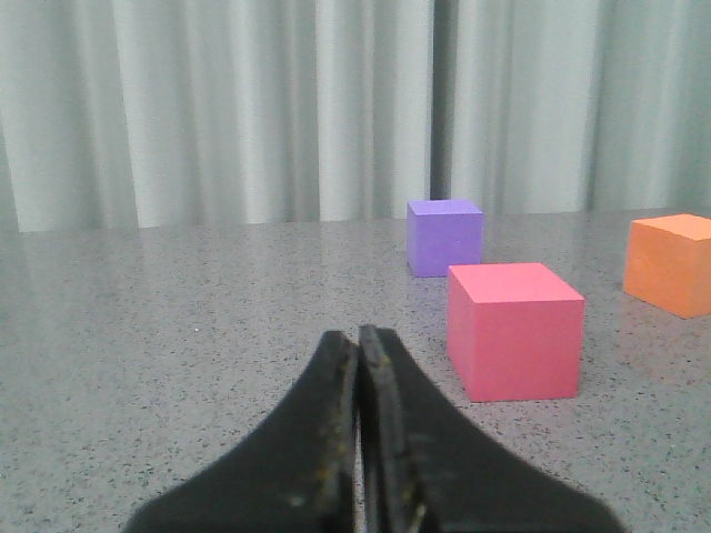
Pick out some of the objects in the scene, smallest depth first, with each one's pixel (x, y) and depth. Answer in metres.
- pink cube: [514, 330]; 0.297 m
- orange cube: [668, 269]; 0.420 m
- purple cube: [441, 233]; 0.496 m

